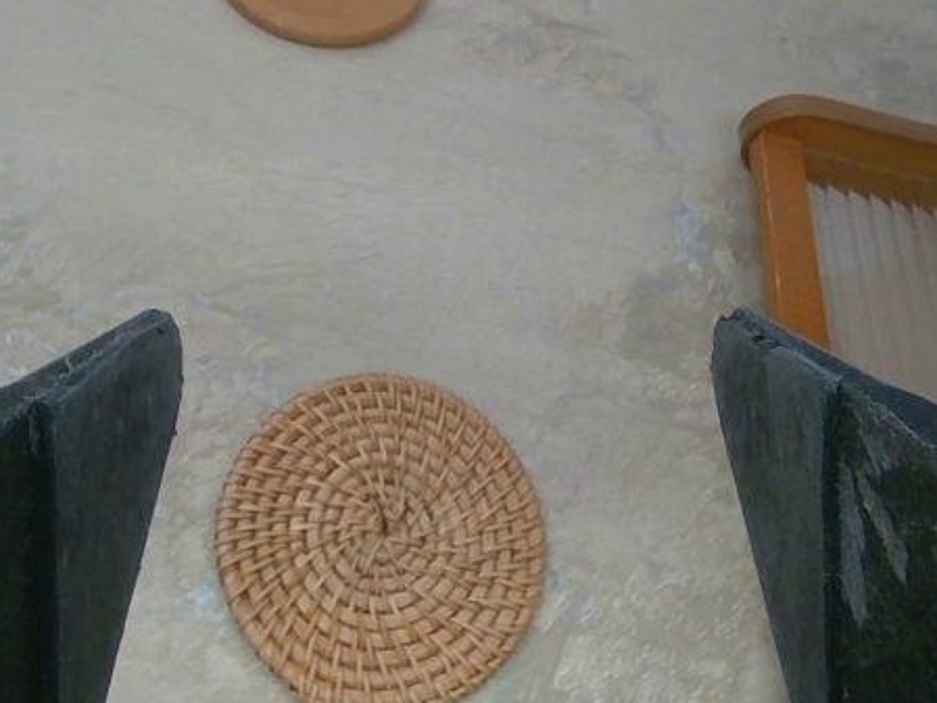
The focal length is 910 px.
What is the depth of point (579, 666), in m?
0.267
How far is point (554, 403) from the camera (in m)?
0.308
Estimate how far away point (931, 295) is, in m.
0.366
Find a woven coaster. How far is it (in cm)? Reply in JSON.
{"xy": [380, 518], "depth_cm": 27.0}
